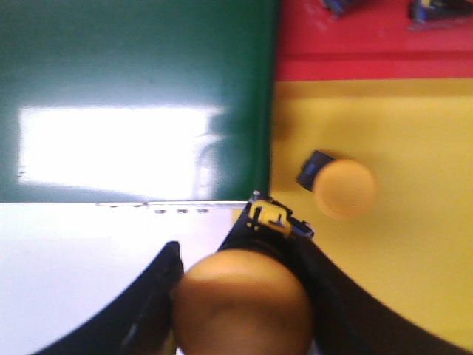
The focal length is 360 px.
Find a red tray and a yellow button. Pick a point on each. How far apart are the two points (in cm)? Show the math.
Red tray: pixel (370, 44), depth ≈ 28.6 cm
Yellow button: pixel (344, 190), depth ≈ 22.1 cm
Gap in the image plane ≈ 11.7 cm
Depth gap = 28.6 - 22.1 = 6.5 cm
Straight-line distance = sqrt(gap in the image plane^2 + depth gap^2) = sqrt(11.7^2 + 6.5^2) = 13.4 cm
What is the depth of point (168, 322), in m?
0.09
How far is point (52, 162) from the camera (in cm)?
22.9
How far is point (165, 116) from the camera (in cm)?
22.5
